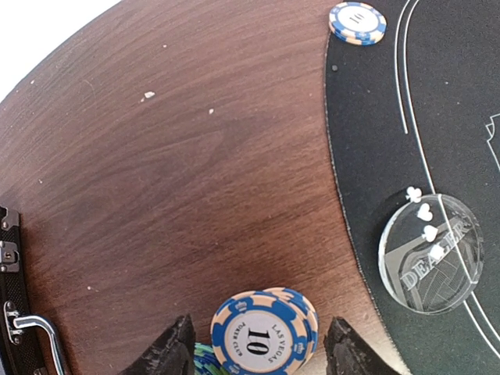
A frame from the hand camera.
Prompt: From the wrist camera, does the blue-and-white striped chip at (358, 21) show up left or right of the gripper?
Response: right

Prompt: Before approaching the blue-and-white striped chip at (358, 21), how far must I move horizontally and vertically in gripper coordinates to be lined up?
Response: Right by 6.6 cm; up by 13.5 cm.

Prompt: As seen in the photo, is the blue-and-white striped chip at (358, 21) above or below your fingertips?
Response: Above.

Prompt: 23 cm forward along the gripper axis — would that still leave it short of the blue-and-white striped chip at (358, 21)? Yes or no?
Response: No.

